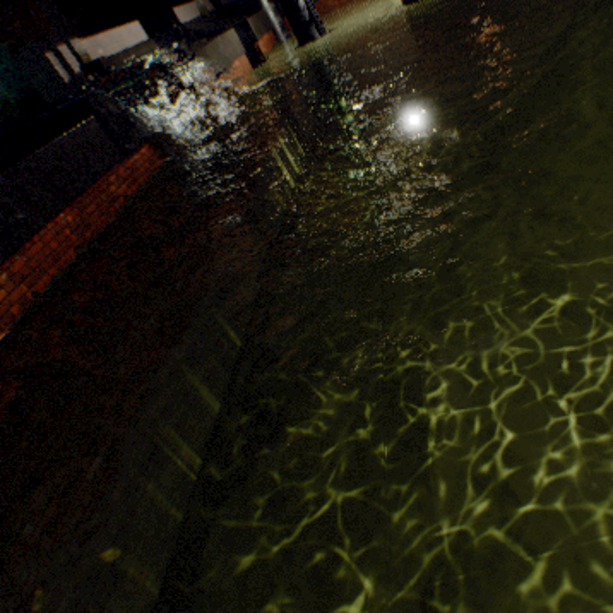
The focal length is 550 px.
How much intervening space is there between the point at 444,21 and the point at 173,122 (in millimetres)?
7452

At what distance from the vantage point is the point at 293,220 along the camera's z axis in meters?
14.6

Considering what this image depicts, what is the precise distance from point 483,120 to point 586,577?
1234cm

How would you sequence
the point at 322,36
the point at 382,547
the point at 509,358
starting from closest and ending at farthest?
the point at 382,547, the point at 509,358, the point at 322,36

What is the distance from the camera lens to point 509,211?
11472 millimetres

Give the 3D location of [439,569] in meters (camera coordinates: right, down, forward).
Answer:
(1.48, 2.89, 5.90)

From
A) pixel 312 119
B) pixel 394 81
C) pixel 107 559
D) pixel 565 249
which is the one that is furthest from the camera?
pixel 394 81

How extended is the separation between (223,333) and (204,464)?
2.52 m

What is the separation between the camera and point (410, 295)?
416 inches

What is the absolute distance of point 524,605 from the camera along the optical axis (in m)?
5.14

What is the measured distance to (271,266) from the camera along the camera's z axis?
1240cm

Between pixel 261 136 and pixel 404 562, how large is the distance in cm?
1201

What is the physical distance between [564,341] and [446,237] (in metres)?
4.77

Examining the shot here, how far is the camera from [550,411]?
272 inches

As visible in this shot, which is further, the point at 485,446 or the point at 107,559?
the point at 485,446

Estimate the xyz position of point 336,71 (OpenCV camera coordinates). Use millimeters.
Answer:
(998, -7121, 16535)

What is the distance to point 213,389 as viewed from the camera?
8909 millimetres

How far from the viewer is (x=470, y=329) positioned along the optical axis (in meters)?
8.95

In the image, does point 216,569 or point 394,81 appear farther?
point 394,81

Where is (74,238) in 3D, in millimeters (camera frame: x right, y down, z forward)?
(-2793, -847, 7408)

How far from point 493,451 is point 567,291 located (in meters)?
3.18

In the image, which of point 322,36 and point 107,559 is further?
point 322,36

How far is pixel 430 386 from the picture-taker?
8359mm
